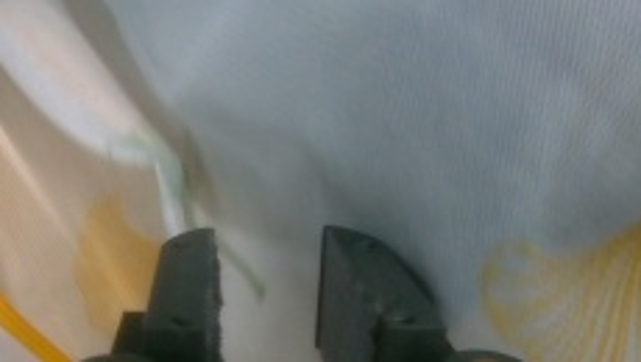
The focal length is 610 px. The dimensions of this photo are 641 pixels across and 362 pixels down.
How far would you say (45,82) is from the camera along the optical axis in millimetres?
154

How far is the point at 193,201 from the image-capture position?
149 mm

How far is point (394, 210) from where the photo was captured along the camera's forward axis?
4.25 inches

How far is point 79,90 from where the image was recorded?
15.5 cm

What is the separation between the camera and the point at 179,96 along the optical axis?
0.142 meters

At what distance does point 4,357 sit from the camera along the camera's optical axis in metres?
0.169

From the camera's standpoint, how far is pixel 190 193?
0.149 m

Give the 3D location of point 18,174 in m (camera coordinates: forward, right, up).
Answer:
(0.180, -0.096, 0.003)

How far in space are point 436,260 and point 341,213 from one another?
24mm

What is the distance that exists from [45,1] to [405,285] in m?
0.131

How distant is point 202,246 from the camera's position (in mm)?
100

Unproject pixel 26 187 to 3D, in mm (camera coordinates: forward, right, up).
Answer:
(179, -93, -2)

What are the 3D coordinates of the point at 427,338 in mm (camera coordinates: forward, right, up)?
(77, 13, -20)

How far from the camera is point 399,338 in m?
0.076

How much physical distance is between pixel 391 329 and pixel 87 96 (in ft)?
0.369
